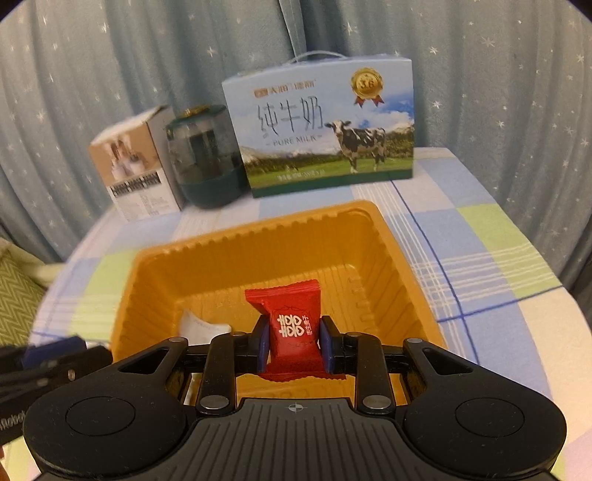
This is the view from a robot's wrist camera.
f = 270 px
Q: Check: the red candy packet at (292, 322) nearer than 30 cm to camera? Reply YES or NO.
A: YES.
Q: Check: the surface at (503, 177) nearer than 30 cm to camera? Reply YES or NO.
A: NO.
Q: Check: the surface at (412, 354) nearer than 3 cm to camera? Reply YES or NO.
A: NO.
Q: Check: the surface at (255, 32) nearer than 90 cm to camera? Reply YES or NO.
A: YES.
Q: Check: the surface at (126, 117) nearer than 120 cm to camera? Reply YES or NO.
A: YES.
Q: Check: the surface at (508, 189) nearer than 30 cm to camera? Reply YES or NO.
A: NO.
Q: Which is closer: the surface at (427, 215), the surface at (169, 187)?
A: The surface at (427, 215).
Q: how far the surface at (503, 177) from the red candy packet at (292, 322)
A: ~80 cm.
